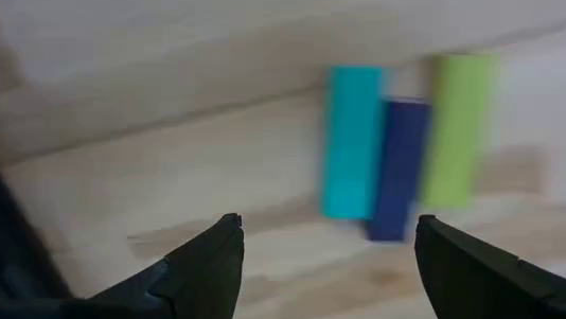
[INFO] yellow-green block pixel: 456,127
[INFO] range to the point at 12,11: 15.5 centimeters.
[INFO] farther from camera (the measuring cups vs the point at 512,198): Not in frame.
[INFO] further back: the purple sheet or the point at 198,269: Not found.
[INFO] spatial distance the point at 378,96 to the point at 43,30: 15.3 centimeters.
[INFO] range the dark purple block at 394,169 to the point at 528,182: 8.6 centimeters.
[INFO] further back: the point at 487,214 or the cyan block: The point at 487,214.
